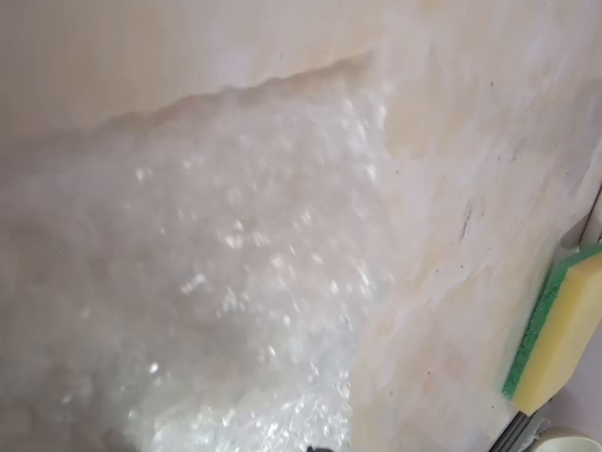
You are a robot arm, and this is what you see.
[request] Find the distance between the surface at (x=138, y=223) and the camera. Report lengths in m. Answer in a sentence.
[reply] In this image, the depth of the surface at (x=138, y=223) is roughly 0.071m.
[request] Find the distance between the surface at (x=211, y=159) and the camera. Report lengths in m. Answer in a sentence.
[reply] In this image, the depth of the surface at (x=211, y=159) is roughly 0.079m.
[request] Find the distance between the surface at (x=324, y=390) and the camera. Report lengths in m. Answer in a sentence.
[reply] In this image, the depth of the surface at (x=324, y=390) is roughly 0.146m.
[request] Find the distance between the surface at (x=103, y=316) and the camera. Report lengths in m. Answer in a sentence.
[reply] In this image, the depth of the surface at (x=103, y=316) is roughly 0.072m.
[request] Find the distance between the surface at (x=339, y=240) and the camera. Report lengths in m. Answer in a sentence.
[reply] In this image, the depth of the surface at (x=339, y=240) is roughly 0.123m.
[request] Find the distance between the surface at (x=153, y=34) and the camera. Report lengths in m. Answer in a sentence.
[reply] In this image, the depth of the surface at (x=153, y=34) is roughly 0.063m.
